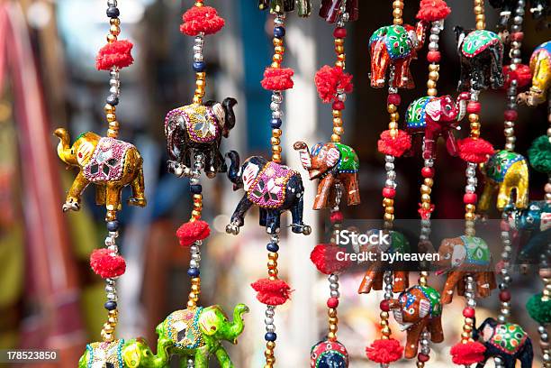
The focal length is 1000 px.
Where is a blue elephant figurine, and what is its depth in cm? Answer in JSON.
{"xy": [266, 193], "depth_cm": 55.8}
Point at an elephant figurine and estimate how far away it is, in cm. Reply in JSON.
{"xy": [102, 170], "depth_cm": 55.5}
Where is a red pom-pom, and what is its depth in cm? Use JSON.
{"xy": [201, 21], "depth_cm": 55.8}
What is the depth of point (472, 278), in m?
0.588
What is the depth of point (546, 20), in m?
0.592
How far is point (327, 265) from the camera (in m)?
0.578
